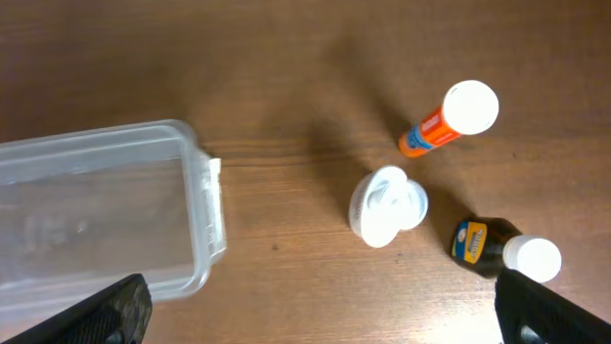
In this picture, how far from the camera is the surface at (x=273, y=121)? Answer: 14.0 inches.
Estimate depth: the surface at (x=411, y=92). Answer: Depth: 13.9 inches.
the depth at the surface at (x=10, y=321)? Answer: Roughly 13.4 inches from the viewpoint.
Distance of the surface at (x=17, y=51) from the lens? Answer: About 14.8 inches from the camera.
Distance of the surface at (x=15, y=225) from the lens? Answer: Maybe 13.8 inches.
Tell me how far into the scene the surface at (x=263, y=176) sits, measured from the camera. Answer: I'd estimate 13.7 inches.
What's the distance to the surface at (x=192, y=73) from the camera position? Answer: It's about 14.3 inches away.
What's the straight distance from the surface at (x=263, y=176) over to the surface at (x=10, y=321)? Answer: Roughly 11.7 inches in a straight line.
